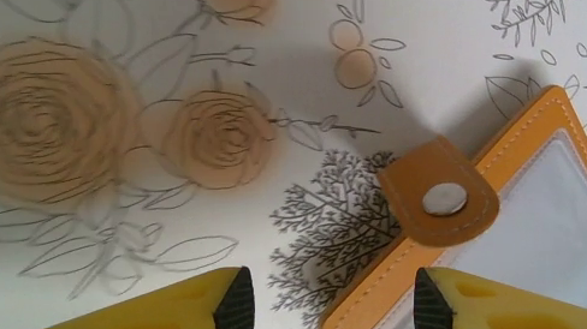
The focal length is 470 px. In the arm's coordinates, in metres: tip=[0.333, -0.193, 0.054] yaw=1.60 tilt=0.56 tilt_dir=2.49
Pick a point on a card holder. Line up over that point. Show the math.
Card holder: at (553, 243)
Spot straight below the gripper: (282, 237)
Error right in the picture ≈ 0.086 m
Error up in the picture ≈ -0.008 m
Picture right, in the arm's axes = (cos(yaw), sin(yaw)) = (cos(1.60), sin(1.60)) = (-0.029, 1.000)
Picture up, in the arm's axes = (-sin(yaw), cos(yaw)) = (-1.000, -0.029)
Move = error right × picture right + error up × picture up = 0.086 × (-0.029, 1.000) + (-0.008) × (-1.000, -0.029) = (0.006, 0.086) m
Goal = tip + move = (0.333, -0.193) + (0.006, 0.086) = (0.339, -0.107) m
Length of the move = √(0.006² + 0.086²) = 0.086 m
Lined up already (within 0.02 m)? 0.086 ≥ 0.02, so no
